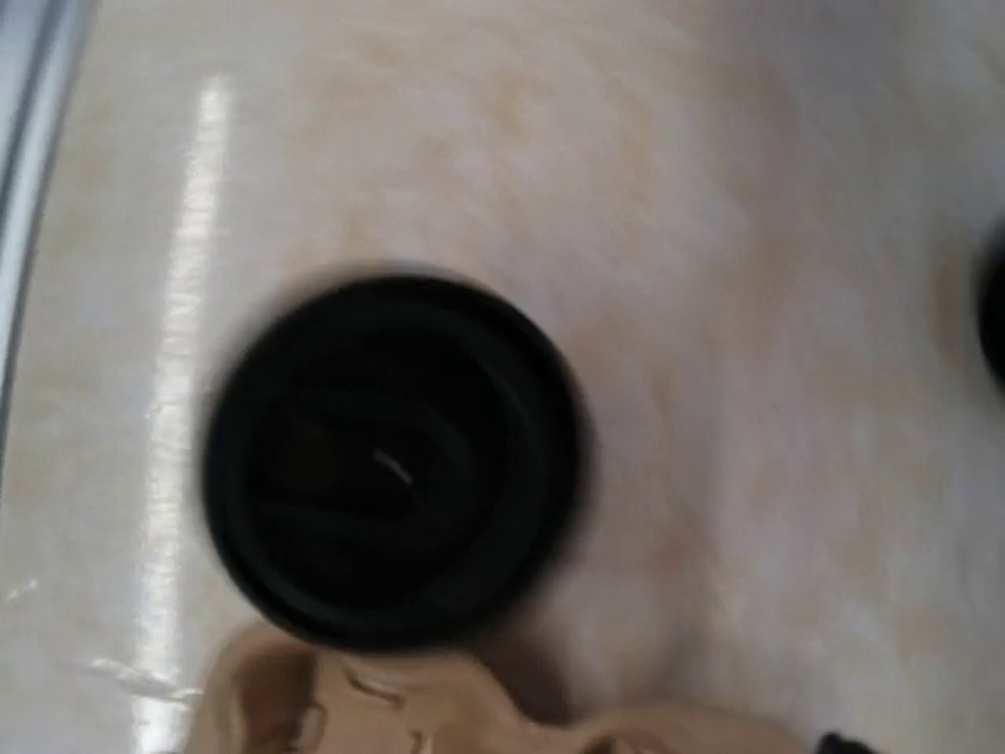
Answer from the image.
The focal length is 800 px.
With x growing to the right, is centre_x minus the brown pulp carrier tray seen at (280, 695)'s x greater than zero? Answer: yes
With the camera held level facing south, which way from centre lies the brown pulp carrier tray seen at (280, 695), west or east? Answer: east
